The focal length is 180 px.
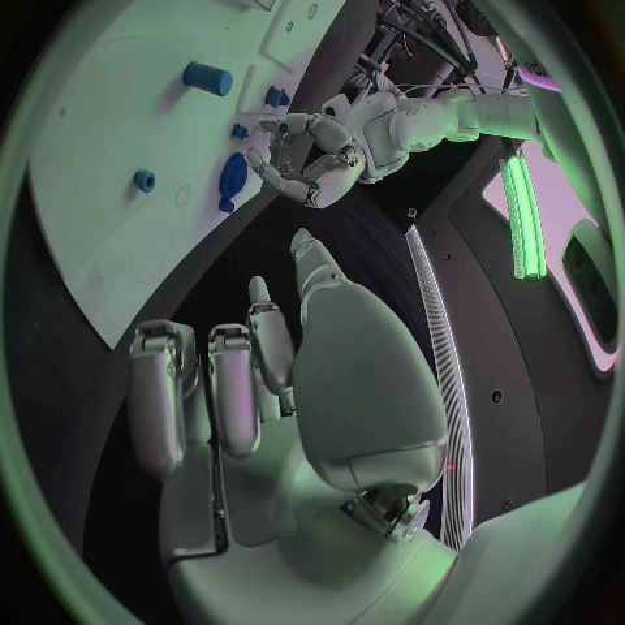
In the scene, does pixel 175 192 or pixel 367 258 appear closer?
pixel 175 192

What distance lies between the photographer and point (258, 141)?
24.1 centimetres

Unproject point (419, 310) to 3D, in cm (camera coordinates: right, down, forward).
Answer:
(133.8, -0.7, 183.7)

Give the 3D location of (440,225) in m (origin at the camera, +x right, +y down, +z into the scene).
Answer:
(2.019, -1.036, 2.086)

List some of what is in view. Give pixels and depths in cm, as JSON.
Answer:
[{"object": "gear", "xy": [235, 176], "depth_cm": 21.9}]

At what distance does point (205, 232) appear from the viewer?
25.0cm

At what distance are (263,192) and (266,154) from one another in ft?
0.536

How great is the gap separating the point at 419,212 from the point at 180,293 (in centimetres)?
346.9

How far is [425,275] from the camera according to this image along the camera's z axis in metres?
2.192

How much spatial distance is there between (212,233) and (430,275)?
2661 millimetres

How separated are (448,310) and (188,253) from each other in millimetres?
2371

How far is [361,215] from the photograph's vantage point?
181.3cm

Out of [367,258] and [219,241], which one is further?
[367,258]

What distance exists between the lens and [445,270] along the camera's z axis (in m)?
1.865

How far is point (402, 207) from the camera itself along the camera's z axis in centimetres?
254.6

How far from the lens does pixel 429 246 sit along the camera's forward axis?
2254 millimetres

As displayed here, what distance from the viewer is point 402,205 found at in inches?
99.30

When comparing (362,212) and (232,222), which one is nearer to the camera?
(232,222)
